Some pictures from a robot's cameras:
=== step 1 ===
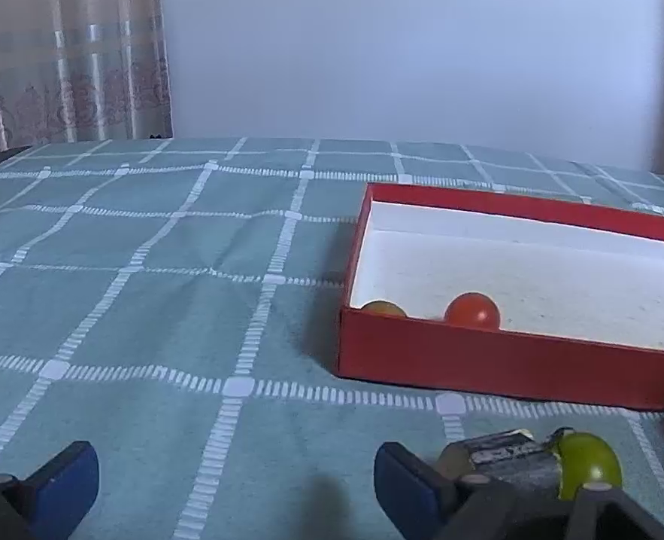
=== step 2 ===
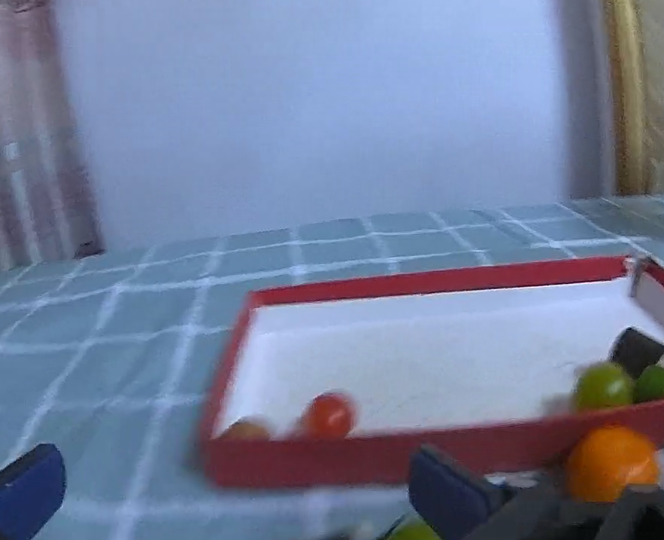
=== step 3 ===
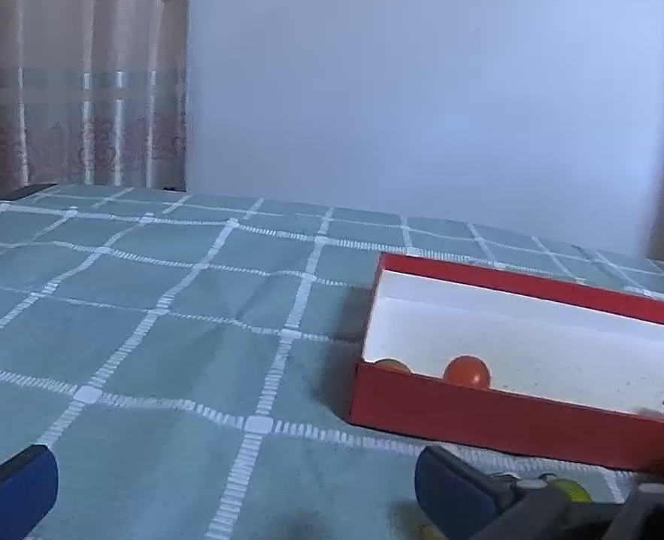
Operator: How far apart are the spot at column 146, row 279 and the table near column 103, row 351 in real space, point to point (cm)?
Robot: 11.5 cm
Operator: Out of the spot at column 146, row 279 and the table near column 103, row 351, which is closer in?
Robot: the table near column 103, row 351
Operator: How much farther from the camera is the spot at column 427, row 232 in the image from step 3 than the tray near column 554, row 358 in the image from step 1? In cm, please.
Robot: 42.1 cm
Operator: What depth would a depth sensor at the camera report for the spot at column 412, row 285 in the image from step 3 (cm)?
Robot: 42.2 cm
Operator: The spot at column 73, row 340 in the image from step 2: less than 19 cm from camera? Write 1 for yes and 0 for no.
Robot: 0
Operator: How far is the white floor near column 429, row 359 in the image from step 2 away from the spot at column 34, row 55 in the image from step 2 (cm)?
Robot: 125.9 cm
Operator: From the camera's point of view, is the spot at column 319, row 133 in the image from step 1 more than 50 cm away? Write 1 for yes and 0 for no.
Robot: 1
